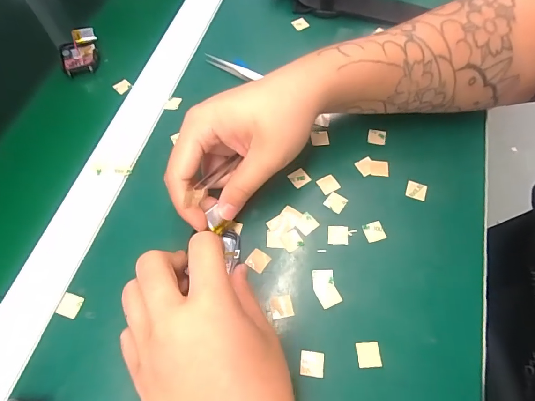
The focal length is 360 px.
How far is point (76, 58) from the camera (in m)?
0.379
